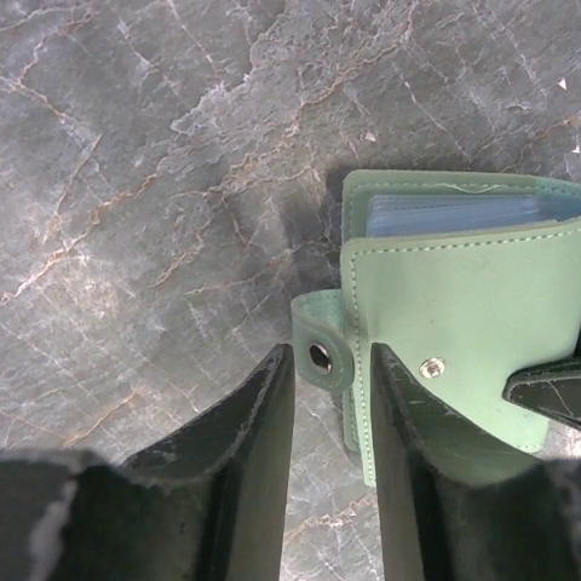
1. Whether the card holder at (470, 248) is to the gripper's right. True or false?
True
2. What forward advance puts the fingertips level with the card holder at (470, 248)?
1.7 cm
